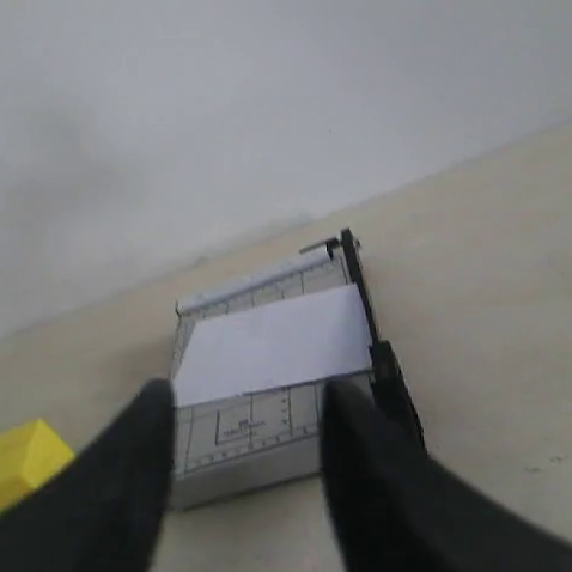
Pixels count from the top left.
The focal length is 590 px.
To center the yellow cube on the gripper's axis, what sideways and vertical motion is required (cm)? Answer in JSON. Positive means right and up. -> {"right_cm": -18.6, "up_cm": -24.6}
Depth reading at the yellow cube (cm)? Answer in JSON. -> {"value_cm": 48.0}
